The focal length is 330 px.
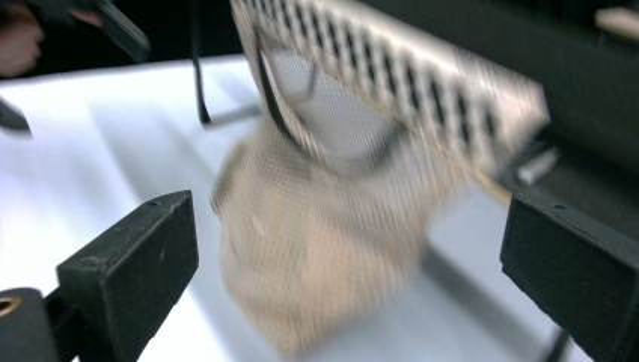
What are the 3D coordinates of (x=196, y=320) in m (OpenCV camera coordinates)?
(-0.095, 0.109, 0.253)

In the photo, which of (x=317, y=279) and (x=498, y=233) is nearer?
(x=317, y=279)

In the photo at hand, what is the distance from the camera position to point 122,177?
345 millimetres

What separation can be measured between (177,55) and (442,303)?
103.5 centimetres

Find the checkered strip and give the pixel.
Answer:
(421,83)

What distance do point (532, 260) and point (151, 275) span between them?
0.290 ft

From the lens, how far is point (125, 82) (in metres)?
0.478

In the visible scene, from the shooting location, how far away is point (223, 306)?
264 millimetres

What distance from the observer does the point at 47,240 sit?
280mm

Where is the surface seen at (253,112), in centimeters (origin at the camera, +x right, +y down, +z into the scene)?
(-9.4, -9.9, 47.6)

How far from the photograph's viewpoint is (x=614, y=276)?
61 millimetres

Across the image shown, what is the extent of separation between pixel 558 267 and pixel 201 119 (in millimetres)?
431

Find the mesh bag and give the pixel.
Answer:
(324, 233)

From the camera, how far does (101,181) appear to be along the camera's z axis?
13.26 inches

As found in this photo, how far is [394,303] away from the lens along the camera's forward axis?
292mm

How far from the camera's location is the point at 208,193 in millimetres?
349

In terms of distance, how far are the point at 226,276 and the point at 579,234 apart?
0.247m

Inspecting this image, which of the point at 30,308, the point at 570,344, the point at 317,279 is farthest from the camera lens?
the point at 570,344

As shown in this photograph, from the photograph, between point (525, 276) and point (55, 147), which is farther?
point (55, 147)
